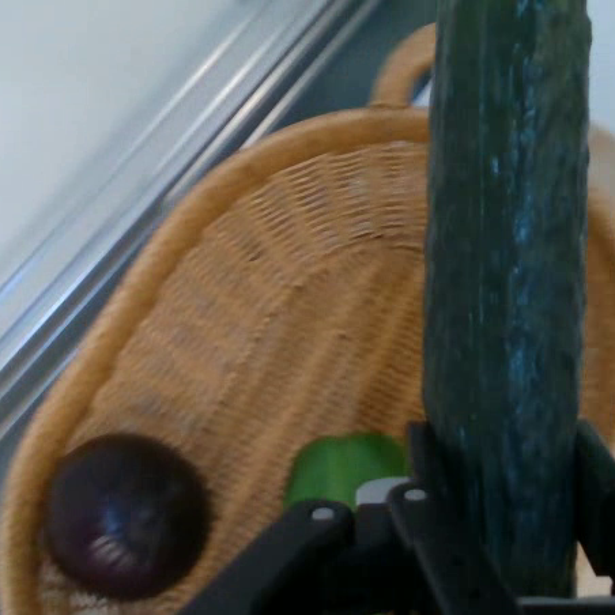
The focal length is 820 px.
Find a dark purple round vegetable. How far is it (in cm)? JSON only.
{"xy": [124, 514], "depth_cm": 38.4}
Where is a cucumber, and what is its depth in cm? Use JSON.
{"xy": [508, 272], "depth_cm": 15.7}
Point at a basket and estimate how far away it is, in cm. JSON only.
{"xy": [241, 328], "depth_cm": 49.0}
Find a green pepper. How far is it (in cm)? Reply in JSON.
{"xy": [342, 470], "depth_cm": 38.2}
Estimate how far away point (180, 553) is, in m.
0.395
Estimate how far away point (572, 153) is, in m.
0.159
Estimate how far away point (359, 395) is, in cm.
46.2
